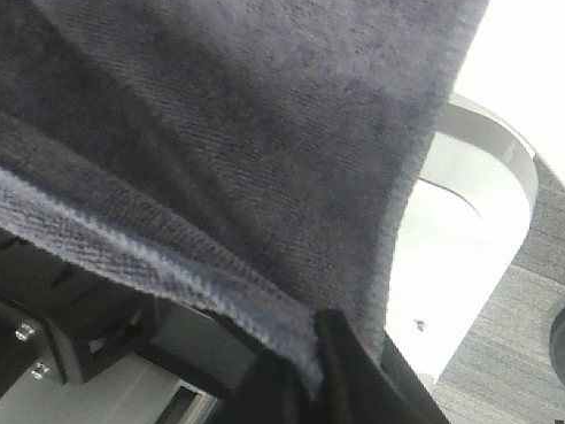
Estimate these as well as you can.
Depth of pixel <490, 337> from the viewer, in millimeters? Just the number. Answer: 1104
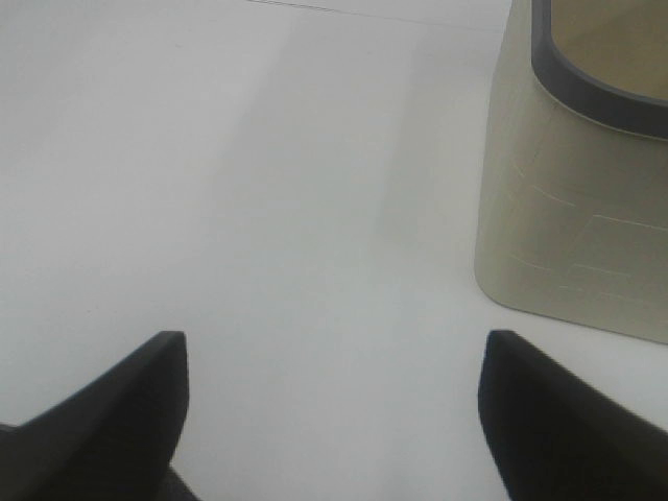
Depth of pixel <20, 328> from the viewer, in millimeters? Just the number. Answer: 382
